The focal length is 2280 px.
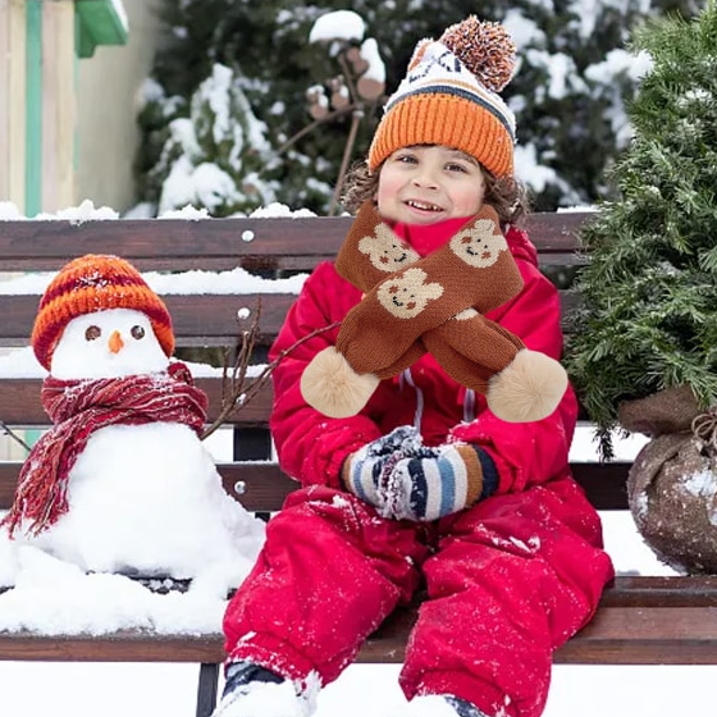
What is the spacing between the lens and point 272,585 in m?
3.56

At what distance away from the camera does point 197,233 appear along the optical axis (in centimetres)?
599

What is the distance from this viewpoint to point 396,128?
4593 millimetres

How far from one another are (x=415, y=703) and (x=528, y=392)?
2.90ft

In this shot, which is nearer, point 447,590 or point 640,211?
point 447,590

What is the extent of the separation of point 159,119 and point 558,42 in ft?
10.4

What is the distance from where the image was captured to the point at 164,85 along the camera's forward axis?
18.5 m

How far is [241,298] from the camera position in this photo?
5.78 metres

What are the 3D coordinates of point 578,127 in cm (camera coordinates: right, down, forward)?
(169, -178, 1759)

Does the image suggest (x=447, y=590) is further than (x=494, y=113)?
No

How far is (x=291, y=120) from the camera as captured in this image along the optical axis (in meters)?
18.0

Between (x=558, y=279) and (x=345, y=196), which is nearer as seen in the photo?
(x=345, y=196)

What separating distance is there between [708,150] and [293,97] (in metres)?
13.6

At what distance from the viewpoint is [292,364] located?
14.9ft

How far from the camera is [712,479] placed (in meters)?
4.19

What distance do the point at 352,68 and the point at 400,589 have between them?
13.5 m

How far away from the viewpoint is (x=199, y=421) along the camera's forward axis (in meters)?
4.80

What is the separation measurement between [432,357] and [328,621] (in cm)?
106

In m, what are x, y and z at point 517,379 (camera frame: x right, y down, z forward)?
(0.28, 0.04, 3.96)

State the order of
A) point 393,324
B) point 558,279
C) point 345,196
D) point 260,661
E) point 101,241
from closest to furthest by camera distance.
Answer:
point 260,661
point 393,324
point 345,196
point 101,241
point 558,279

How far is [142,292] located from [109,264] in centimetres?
12

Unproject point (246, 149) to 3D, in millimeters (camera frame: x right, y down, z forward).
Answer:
(-839, -1567, 17089)

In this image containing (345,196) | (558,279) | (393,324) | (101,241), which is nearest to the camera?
(393,324)
